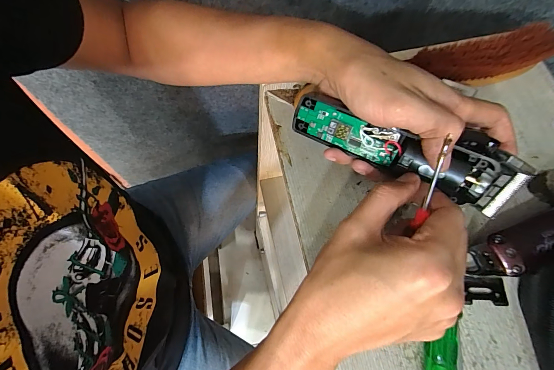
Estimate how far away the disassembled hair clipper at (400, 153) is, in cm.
24.1
